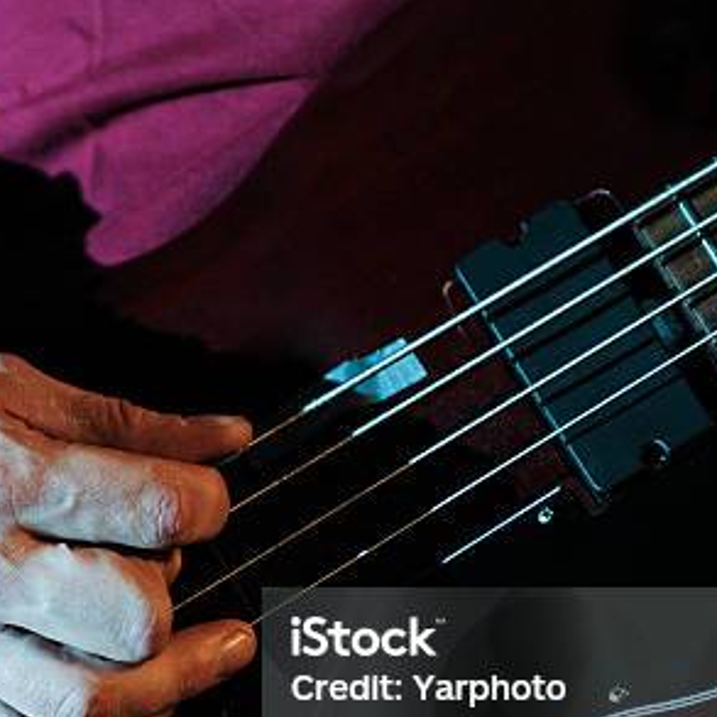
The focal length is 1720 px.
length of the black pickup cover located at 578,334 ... 91 millimetres
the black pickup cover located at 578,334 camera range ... 620 millimetres
